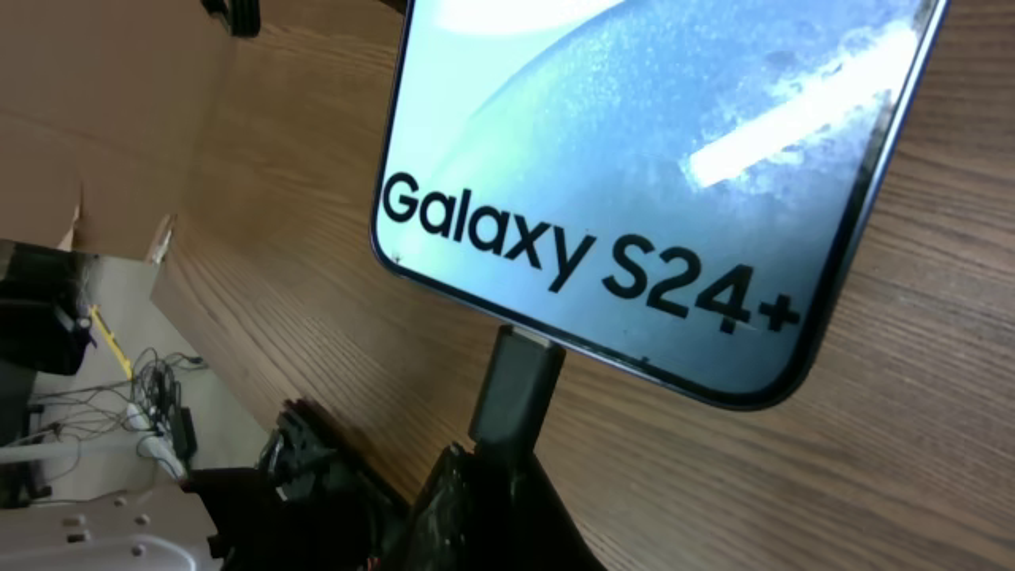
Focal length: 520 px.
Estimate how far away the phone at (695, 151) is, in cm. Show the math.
Physical size ≈ 7.3 cm
Edges: (403, 41), (867, 217)
Apparent size = √((867 - 403)² + (217 - 41)²) = 496 px
Depth = focal length × physical size / apparent size = 520 × 7.3 / 496 = 7.7 cm
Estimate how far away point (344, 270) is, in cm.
51.2
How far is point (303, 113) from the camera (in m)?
0.59
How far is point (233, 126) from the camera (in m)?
0.68
